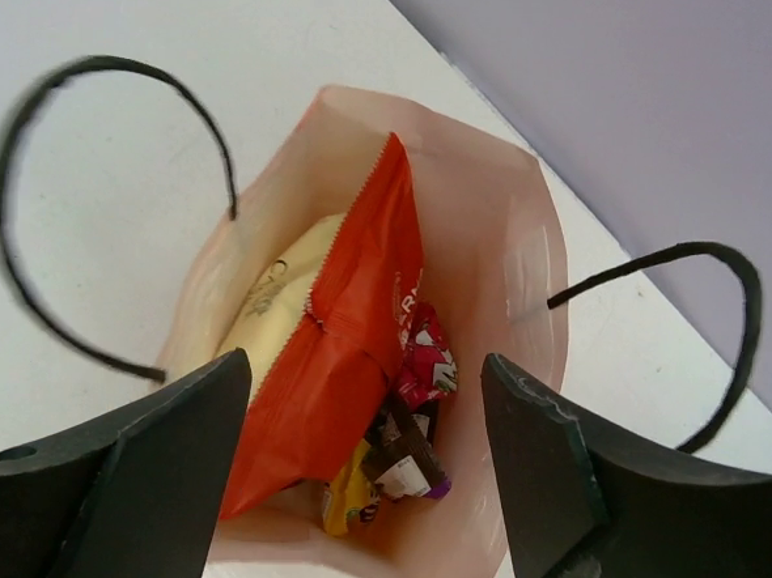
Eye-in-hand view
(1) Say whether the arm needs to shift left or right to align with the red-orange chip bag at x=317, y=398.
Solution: left
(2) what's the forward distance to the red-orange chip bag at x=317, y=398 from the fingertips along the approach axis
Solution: 28mm
